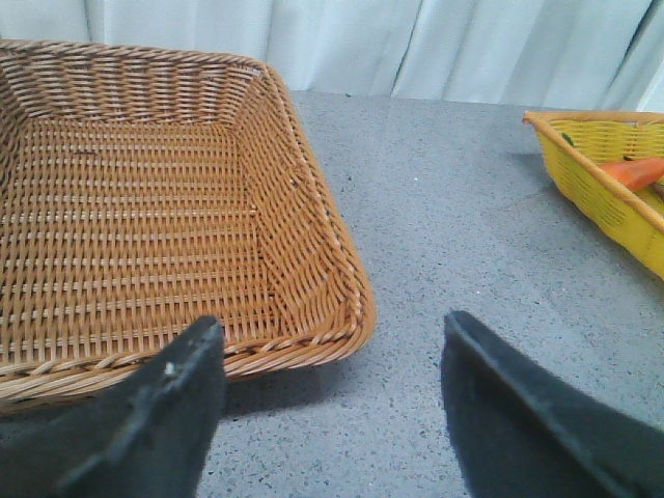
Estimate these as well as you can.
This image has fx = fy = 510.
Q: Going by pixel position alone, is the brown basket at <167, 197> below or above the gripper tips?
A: Above.
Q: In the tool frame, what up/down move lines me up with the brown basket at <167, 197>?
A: 3.9 cm down.
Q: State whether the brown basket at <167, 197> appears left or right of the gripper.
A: Left.
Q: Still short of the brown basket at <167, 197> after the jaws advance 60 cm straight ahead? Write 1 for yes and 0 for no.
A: 0
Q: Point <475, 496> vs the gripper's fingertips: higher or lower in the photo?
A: Lower.
